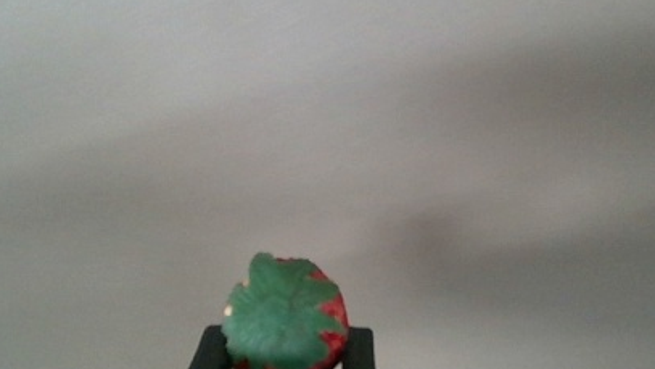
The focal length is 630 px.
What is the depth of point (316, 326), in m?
0.141
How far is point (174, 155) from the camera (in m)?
0.243
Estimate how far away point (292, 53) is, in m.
0.221
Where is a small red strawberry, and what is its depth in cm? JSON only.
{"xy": [287, 327], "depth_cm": 14.0}
